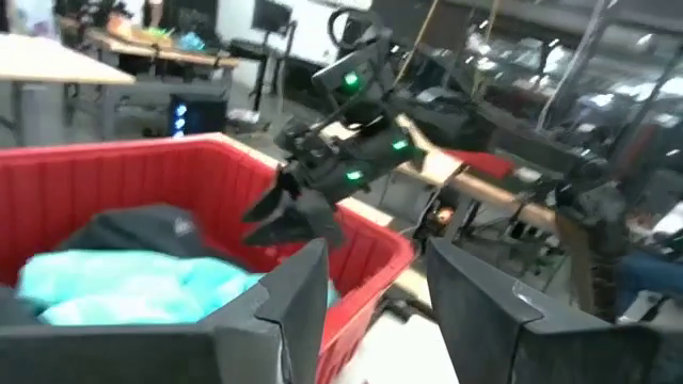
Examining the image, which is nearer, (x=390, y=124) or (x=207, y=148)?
(x=390, y=124)

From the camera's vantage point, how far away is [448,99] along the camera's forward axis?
0.376m

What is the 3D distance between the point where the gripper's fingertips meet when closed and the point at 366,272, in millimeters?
422

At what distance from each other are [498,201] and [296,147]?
5.253ft

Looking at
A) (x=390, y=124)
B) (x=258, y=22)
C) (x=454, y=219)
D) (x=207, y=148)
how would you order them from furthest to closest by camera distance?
1. (x=258, y=22)
2. (x=454, y=219)
3. (x=207, y=148)
4. (x=390, y=124)

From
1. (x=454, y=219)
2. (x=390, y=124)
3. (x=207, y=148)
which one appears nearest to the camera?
(x=390, y=124)

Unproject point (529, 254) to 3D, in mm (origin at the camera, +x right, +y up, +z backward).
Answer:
(1545, -491, -2869)

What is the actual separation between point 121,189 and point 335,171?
0.371 metres

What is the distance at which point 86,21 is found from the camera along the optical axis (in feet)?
9.338

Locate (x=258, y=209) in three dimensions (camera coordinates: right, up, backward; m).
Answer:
(-0.105, -0.017, -0.424)

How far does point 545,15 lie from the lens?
3517 mm

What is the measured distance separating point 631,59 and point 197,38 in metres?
4.167

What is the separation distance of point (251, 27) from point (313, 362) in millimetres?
4814

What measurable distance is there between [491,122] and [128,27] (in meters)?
3.508

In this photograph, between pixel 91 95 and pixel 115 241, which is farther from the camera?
pixel 91 95

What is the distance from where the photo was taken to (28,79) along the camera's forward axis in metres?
1.502

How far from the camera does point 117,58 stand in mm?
2870

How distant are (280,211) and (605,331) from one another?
1.258ft

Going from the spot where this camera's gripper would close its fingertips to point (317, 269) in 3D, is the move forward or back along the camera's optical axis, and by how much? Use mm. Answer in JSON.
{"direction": "back", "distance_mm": 24}

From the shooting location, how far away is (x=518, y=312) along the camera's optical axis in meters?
0.061

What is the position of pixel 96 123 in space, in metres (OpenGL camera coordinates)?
(-2.252, 0.657, -3.103)

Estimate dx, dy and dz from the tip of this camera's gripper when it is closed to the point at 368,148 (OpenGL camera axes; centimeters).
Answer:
(1.6, 7.0, -26.6)

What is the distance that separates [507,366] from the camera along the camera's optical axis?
62 mm

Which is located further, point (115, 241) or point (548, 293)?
point (548, 293)

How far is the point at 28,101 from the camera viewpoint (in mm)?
1880

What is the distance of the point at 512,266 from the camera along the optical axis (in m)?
2.793

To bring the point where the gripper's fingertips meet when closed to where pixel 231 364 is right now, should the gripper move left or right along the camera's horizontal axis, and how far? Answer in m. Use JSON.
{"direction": "left", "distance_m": 0.023}
